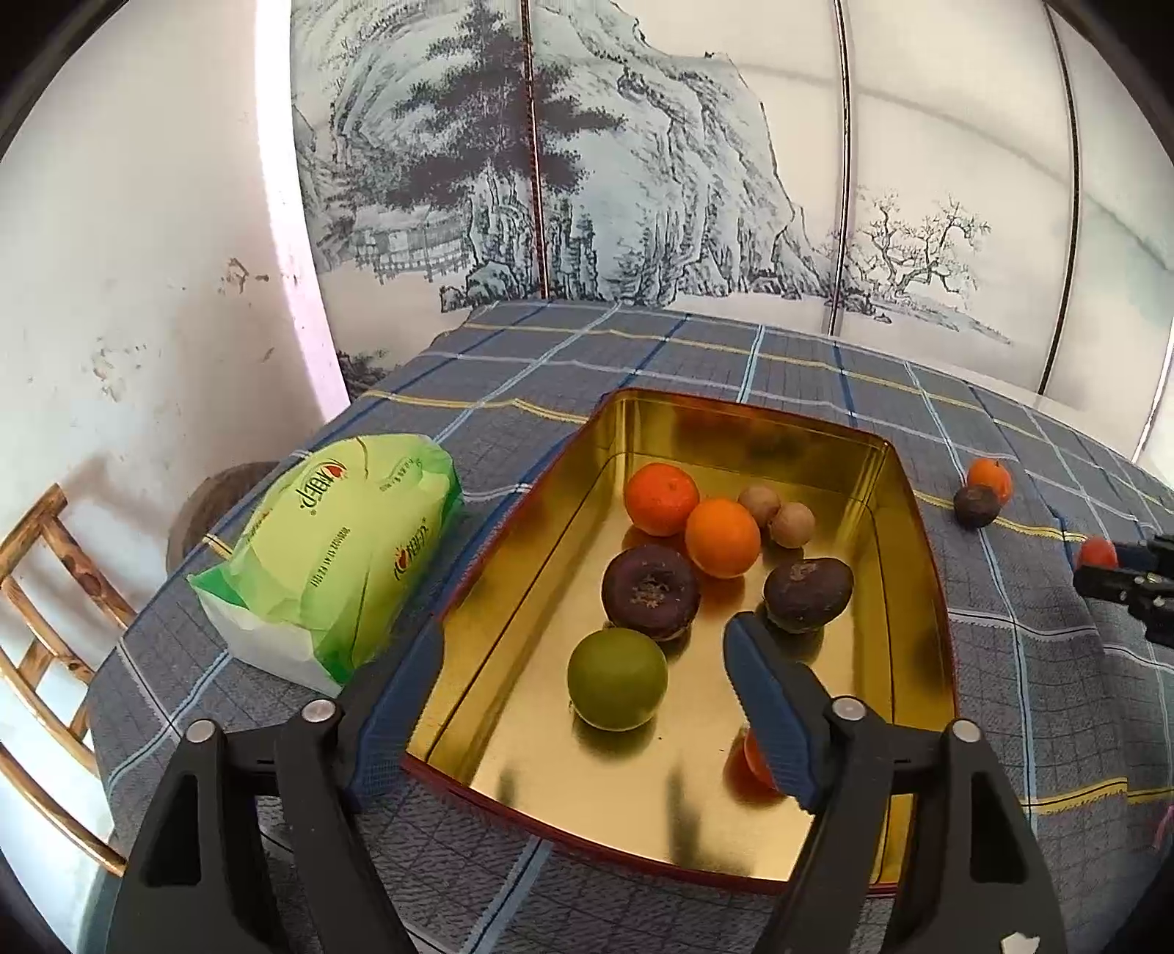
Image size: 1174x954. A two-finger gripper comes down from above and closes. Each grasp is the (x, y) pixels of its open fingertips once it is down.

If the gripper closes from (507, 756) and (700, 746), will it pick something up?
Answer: No

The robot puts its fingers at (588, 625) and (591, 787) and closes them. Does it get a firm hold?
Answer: Yes

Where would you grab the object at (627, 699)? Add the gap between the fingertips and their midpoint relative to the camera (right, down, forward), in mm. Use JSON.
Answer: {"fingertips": [[542, 693], [690, 699]], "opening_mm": 56, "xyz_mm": [12, 75, 159]}

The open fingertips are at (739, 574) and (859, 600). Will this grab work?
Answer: Yes

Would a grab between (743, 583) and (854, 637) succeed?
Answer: Yes

